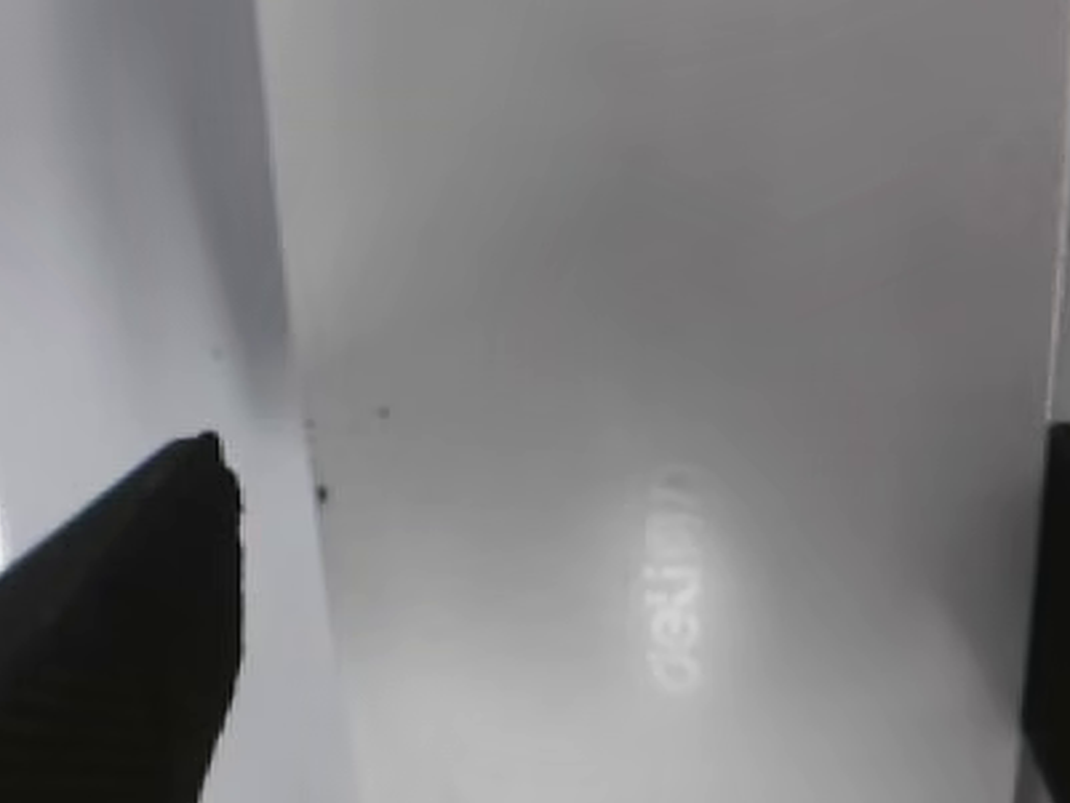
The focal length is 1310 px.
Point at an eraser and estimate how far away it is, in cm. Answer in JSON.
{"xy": [665, 318], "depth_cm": 10.8}
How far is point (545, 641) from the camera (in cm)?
12.0
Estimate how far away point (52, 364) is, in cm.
14.9
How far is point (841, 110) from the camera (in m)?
0.10
